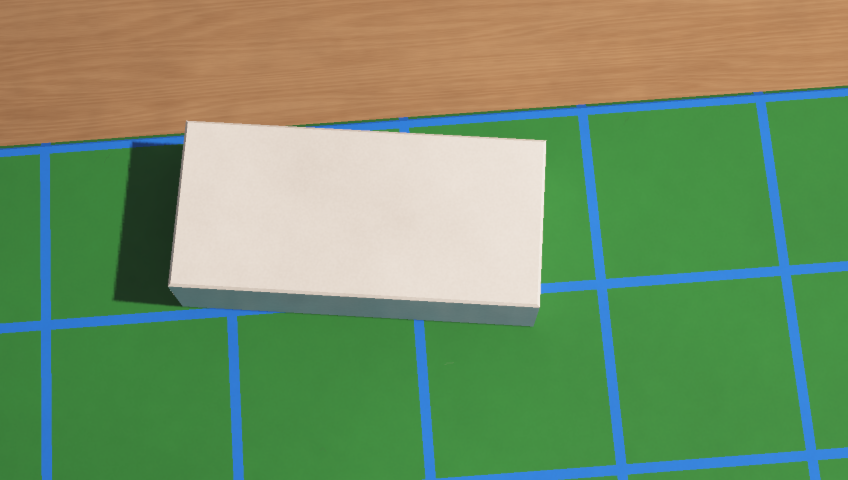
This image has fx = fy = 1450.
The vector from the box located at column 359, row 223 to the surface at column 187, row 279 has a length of 0.052 metres.
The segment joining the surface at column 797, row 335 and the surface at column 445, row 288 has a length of 0.112 metres.
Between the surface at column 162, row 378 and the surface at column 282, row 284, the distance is 0.053 metres.
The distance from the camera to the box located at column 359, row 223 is 0.424 metres.
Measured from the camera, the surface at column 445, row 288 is 0.418 metres away.
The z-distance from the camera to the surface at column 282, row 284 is 0.419 metres.
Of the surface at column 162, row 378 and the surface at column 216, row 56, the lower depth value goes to the surface at column 162, row 378.
